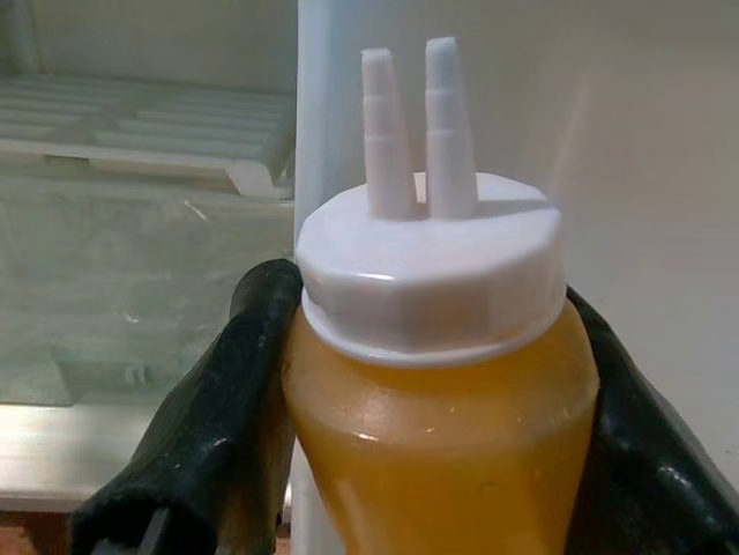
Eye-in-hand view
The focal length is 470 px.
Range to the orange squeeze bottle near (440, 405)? Around 2.2 inches.
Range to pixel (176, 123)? Around 13.6 inches.
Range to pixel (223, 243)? Around 13.6 inches.
